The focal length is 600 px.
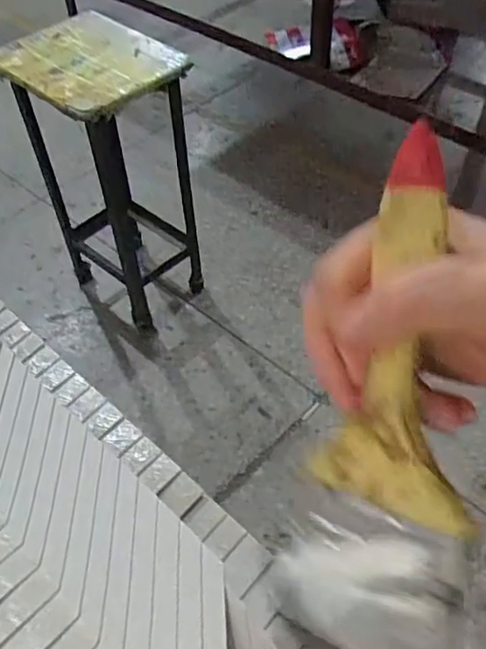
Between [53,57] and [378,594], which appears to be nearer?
[378,594]

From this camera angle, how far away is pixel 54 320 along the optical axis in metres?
1.41

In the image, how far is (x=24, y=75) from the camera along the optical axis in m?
1.00

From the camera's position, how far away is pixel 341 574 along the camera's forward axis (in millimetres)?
230

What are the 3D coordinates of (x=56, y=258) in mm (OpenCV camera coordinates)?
(-487, -171, 1557)

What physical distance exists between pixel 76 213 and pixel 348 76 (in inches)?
44.85

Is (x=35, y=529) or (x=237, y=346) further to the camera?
(x=237, y=346)

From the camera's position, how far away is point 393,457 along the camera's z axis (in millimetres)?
216

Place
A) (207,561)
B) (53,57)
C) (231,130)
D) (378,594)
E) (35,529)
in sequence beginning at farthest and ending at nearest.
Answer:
1. (231,130)
2. (53,57)
3. (35,529)
4. (207,561)
5. (378,594)

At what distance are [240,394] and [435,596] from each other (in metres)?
1.05

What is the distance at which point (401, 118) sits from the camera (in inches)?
65.66

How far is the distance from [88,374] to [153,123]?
1004mm

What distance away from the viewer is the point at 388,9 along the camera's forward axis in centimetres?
238.3

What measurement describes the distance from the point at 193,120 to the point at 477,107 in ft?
3.10

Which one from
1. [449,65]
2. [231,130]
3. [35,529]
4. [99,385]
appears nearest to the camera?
[35,529]

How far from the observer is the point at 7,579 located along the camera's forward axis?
267 mm

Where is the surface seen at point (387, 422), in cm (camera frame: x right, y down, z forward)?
(5.2, 3.5, 21.7)

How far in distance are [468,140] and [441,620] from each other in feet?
4.52

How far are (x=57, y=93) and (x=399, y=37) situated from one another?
5.691ft

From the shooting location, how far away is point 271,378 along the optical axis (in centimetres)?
128.5

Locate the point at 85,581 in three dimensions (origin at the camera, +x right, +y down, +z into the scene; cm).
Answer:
(-7.0, 11.5, 26.2)

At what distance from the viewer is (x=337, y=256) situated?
0.23 m
